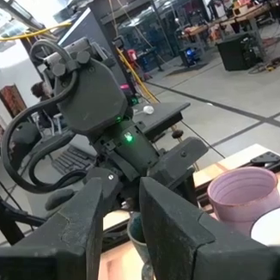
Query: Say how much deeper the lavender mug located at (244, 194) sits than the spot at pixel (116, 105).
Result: I'd say 15.5 centimetres.
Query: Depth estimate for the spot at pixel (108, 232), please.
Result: 80.7 centimetres, roughly.
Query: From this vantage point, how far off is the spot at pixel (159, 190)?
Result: I'd estimate 9.6 centimetres.
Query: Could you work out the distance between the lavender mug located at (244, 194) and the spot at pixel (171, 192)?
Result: 35.5 centimetres or so.
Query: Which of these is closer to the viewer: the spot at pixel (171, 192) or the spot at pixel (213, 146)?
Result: The spot at pixel (171, 192) is closer.
